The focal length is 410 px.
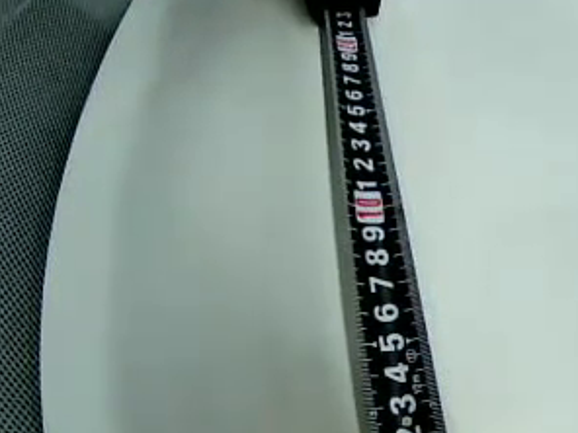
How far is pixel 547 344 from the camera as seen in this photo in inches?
4.58

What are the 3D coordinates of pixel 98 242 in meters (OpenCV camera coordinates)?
(-0.099, 0.009, 0.195)

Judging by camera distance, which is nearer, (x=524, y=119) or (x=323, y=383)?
(x=323, y=383)

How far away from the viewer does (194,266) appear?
17.1 cm

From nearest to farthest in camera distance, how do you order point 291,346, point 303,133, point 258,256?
1. point 291,346
2. point 258,256
3. point 303,133

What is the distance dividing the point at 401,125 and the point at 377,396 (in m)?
0.115

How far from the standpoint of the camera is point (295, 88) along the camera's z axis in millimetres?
203

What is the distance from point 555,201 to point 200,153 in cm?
16.2

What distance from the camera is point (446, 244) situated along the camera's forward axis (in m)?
0.144

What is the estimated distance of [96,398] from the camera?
0.519 ft

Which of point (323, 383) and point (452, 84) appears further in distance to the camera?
point (452, 84)

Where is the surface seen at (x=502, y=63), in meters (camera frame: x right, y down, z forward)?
(0.101, -0.083, 0.180)

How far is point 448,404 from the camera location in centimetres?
11.8

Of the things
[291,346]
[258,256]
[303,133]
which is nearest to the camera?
[291,346]

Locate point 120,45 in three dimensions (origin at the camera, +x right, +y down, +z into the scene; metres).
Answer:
(-0.142, -0.134, 0.288)

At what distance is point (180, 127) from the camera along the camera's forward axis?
21.3cm

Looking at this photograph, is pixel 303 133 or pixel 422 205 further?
pixel 303 133

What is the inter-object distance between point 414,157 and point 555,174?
0.198 ft

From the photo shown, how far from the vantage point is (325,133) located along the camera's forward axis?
0.184 metres

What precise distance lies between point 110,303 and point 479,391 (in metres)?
0.160

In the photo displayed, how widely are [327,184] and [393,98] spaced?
0.054 meters

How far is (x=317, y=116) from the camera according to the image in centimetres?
19.0
